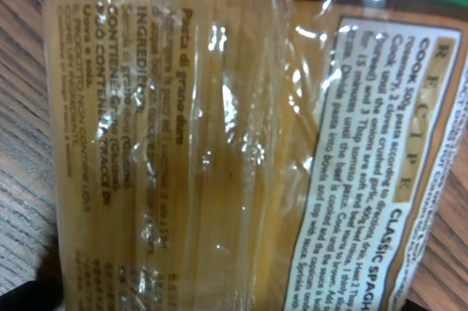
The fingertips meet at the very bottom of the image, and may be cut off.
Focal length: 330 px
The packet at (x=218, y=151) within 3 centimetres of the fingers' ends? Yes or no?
no

